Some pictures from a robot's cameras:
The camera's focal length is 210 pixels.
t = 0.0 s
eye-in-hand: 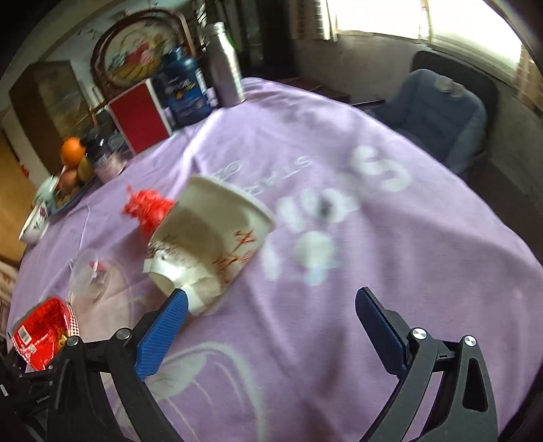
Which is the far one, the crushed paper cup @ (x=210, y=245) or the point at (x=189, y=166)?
Probably the point at (x=189, y=166).
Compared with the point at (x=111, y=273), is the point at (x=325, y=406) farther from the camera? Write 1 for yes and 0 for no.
0
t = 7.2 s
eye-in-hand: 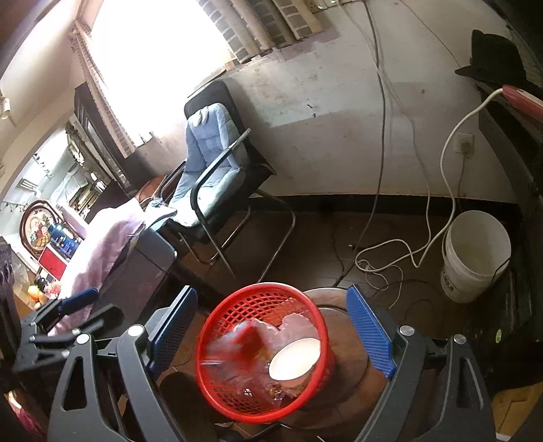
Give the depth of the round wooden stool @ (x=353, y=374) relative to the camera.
It's 0.289 m away.
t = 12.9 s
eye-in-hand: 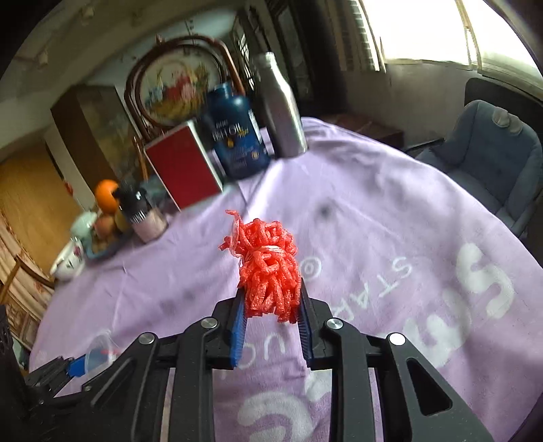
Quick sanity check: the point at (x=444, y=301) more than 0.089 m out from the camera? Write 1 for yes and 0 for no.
1
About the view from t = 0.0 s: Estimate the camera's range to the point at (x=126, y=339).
Around 0.060 m.
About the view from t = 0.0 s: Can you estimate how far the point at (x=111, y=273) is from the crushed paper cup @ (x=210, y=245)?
About 0.154 m.
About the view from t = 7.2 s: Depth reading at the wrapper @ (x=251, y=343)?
About 0.324 m.
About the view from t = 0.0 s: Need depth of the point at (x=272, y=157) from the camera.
The depth is 0.242 m.
